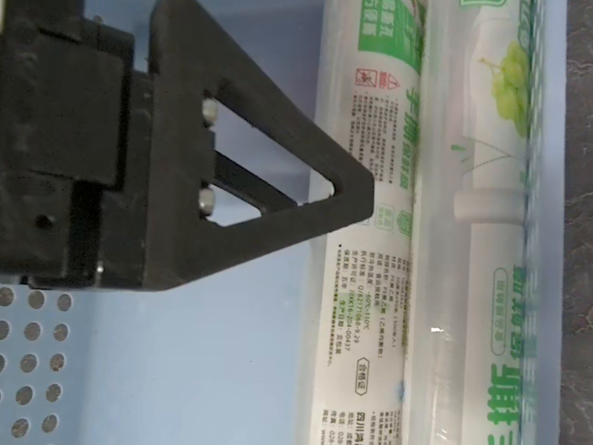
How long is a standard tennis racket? About 69 cm (27 inches)
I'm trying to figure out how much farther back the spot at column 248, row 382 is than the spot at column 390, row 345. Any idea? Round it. Behind the spot at column 390, row 345, at a greater camera distance, sits the spot at column 248, row 382, by 6cm.
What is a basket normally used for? Holding or carrying things
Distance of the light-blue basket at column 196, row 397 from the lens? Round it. The camera is separated from the light-blue basket at column 196, row 397 by 27cm.
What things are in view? There's a black gripper, a light-blue basket with holes, and white rolls or tubes with green and black Chinese print.
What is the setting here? A robot gripper is reaching into a light-blue plastic basket that sits on a dark surface.
